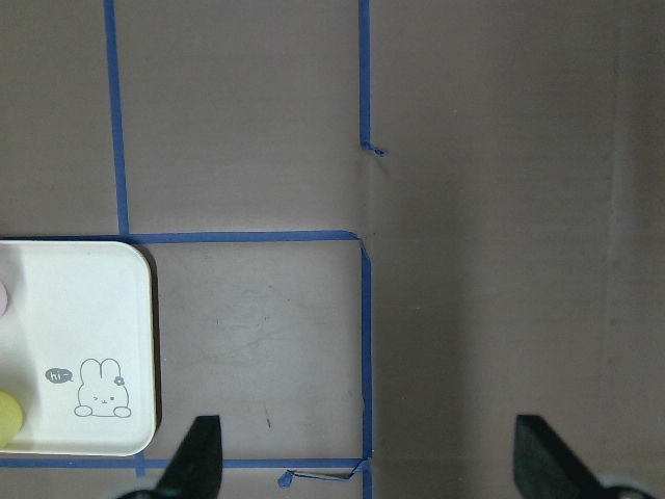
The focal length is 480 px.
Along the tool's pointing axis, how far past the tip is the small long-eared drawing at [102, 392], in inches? 12.7 in
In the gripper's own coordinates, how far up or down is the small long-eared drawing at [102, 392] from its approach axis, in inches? 4.9 in down
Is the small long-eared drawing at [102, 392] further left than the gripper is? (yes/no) yes
